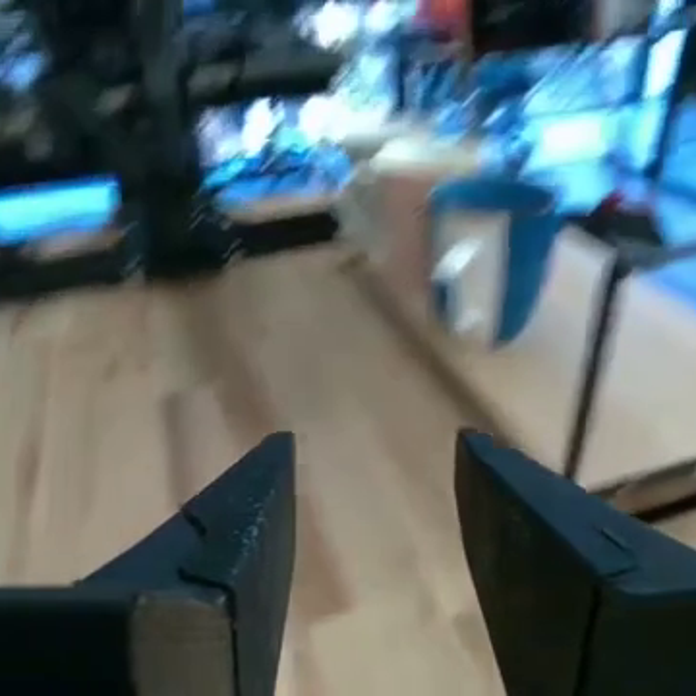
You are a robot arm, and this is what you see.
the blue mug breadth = 8 cm
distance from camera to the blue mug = 39 cm
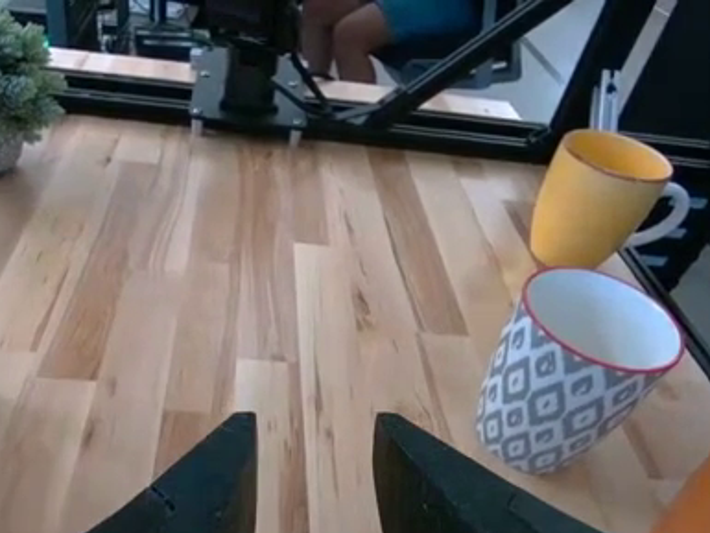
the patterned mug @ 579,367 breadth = 8 cm
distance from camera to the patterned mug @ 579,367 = 30 cm
